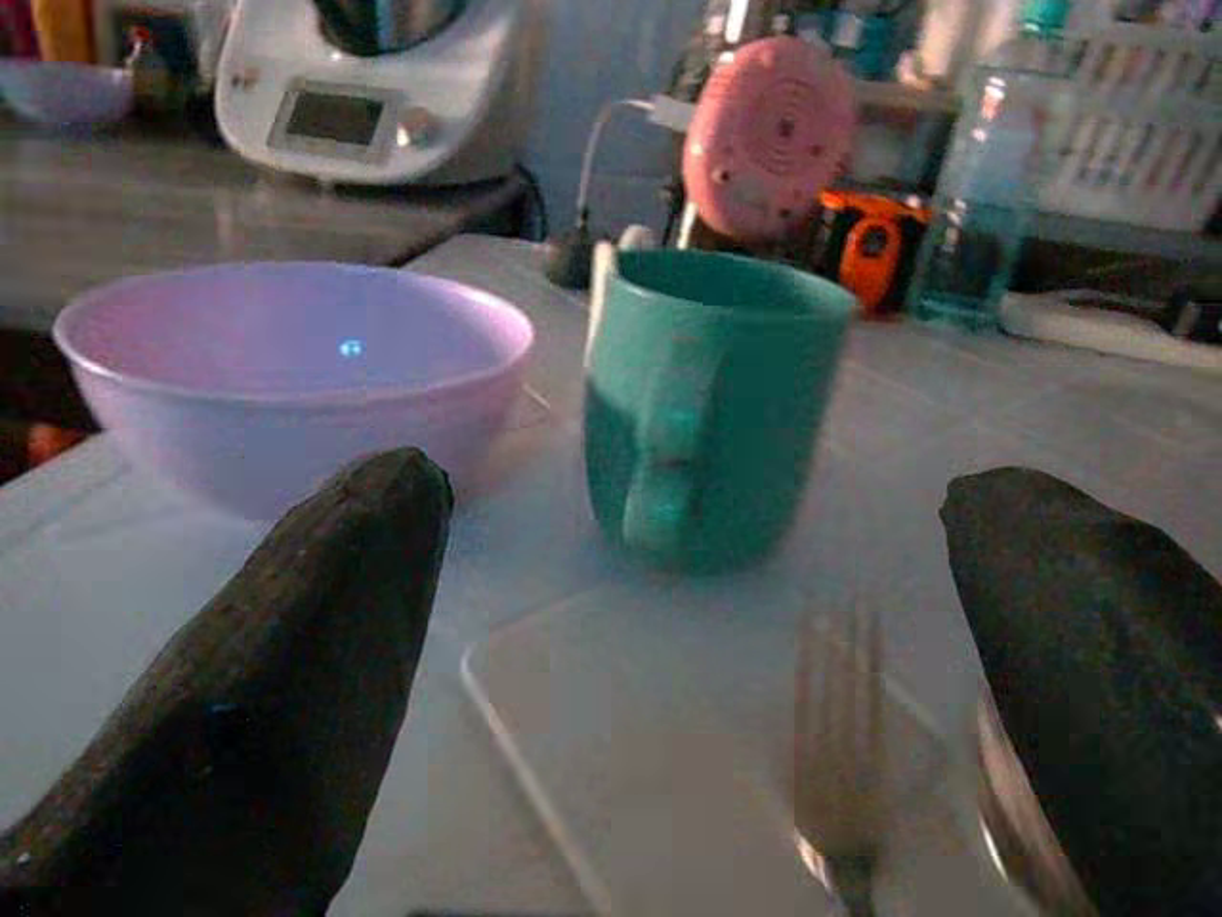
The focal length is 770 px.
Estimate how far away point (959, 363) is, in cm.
51.6
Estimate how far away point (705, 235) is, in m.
0.648
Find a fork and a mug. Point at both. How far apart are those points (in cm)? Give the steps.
Fork: at (839, 747), depth ≈ 19.5 cm
Mug: at (709, 400), depth ≈ 21.2 cm
Gap in the image plane ≈ 9.5 cm
Depth gap = 21.2 - 19.5 = 1.7 cm
Straight-line distance = √(gap in the image plane² + depth gap²) = √(9.5² + 1.7²) = 9.7 cm
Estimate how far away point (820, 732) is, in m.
0.199
